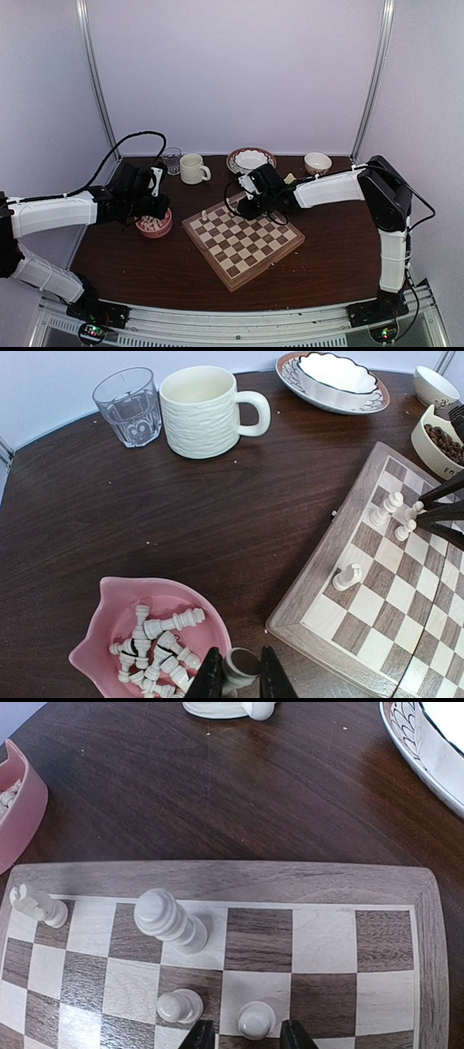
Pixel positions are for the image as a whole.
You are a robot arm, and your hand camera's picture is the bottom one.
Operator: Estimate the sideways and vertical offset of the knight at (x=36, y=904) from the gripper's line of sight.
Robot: 0.107 m to the left, 0.036 m up.
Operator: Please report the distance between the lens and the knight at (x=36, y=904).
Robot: 0.110 m.
